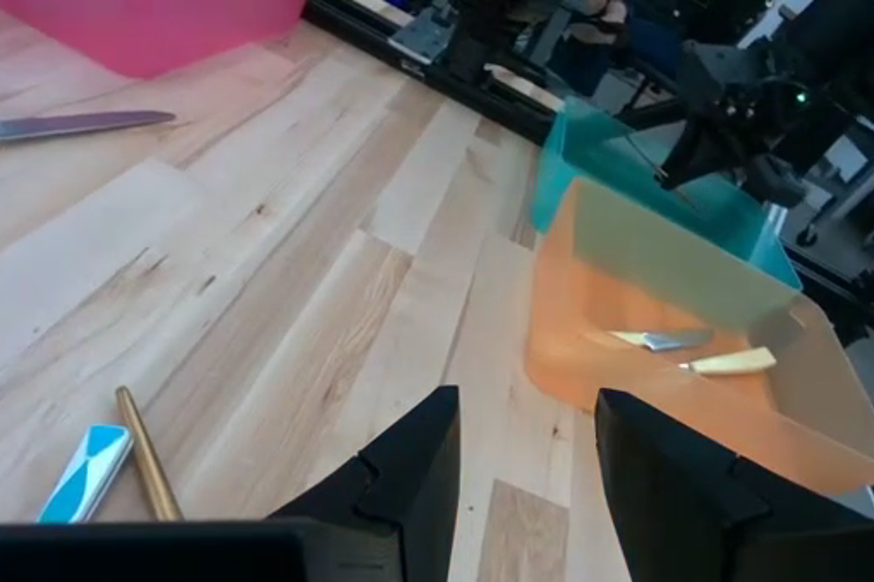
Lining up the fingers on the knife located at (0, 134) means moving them 27 centimeters left and 5 centimeters up.
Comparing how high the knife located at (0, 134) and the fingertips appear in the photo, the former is higher.
